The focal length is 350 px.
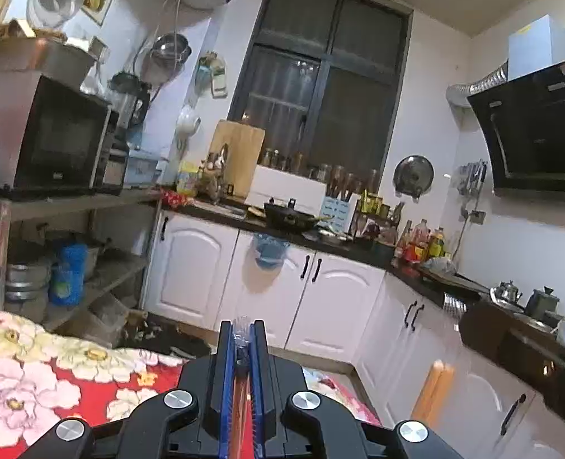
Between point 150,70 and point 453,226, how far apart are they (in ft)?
7.007

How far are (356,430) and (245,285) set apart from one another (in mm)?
1735

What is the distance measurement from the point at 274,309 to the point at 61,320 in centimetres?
115.5

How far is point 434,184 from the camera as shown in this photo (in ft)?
7.553

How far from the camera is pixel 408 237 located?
214.1cm

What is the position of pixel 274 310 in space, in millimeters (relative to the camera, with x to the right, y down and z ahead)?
(-36, 432, 1807)

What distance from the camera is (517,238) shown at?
1.504 m

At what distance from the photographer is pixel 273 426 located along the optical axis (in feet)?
0.220

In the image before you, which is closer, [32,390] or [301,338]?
[32,390]

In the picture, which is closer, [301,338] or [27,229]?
[27,229]

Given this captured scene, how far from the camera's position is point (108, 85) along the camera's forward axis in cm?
105.5

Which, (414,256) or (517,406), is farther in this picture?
(414,256)

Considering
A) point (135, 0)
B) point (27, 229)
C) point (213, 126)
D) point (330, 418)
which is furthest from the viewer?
point (213, 126)

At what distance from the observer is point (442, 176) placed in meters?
2.296

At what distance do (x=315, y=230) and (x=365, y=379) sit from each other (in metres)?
0.892

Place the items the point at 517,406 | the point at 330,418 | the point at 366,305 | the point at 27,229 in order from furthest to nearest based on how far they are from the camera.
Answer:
the point at 366,305, the point at 27,229, the point at 517,406, the point at 330,418

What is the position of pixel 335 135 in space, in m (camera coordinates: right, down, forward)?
(0.383, -0.667, 2.375)

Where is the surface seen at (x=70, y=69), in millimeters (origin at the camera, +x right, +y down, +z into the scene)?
(-483, -392, 639)

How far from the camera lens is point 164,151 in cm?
189.6

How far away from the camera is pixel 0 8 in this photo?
22.11 inches

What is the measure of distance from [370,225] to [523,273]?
1.065 m

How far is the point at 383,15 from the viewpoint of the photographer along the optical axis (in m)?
2.313

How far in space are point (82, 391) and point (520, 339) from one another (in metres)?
0.498
